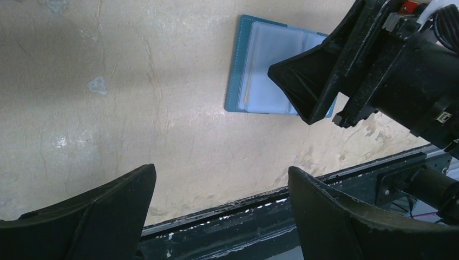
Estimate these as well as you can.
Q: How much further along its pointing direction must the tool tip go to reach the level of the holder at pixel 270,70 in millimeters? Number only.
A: 126
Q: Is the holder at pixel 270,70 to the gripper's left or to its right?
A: right
